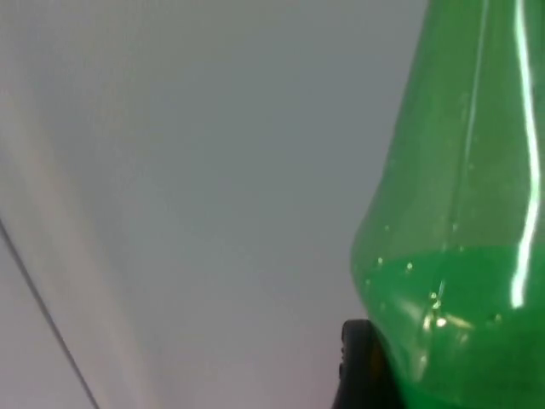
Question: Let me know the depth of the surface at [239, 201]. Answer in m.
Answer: roughly 0.367 meters

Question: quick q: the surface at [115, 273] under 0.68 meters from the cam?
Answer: yes

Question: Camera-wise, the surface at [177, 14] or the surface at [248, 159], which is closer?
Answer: the surface at [177, 14]

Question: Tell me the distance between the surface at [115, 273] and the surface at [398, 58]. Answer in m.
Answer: roughly 0.243 meters

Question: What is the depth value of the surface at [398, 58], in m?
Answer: roughly 0.338 meters

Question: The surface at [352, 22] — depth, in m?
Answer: roughly 0.320 meters

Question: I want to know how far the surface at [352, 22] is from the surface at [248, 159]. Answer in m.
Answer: roughly 0.108 meters

